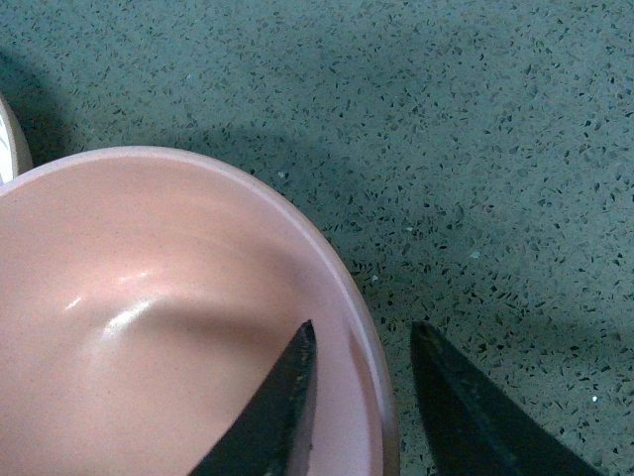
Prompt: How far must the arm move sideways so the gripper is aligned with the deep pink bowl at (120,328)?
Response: 3.1 inches left or so.

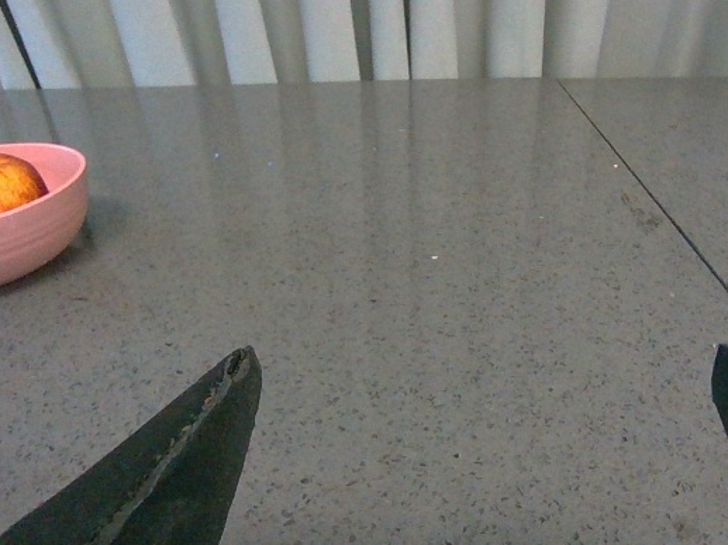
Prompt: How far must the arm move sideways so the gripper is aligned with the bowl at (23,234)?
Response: 9.0 inches left or so.

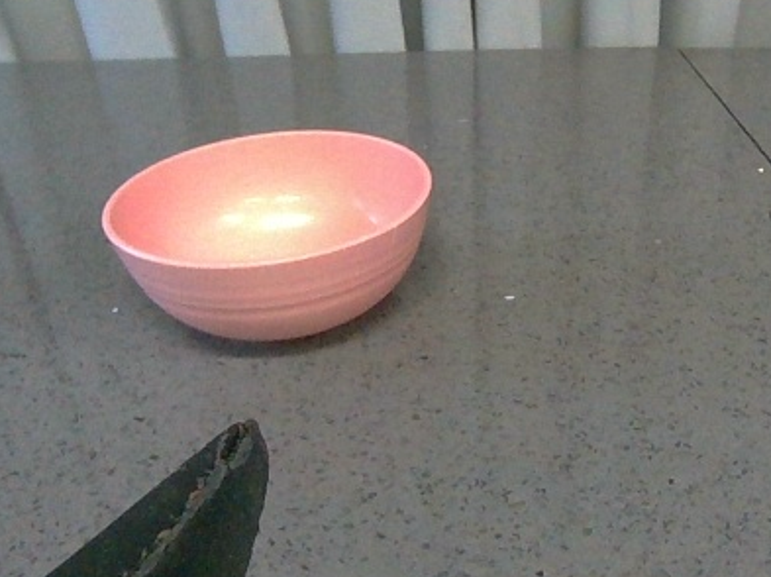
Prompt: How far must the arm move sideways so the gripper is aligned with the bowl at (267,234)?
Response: 4.8 inches left or so.

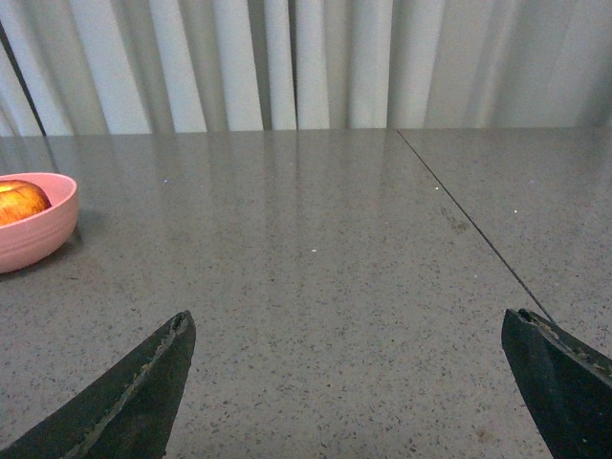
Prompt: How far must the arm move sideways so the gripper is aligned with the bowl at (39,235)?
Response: 9.0 inches left or so.

